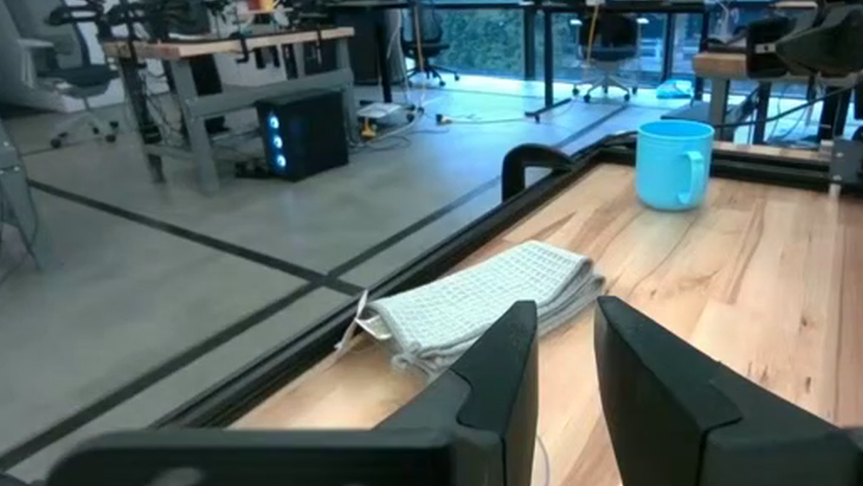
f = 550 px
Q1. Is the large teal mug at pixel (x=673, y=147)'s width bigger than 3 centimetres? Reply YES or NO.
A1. YES

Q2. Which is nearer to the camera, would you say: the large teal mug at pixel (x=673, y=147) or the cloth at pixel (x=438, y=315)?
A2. the cloth

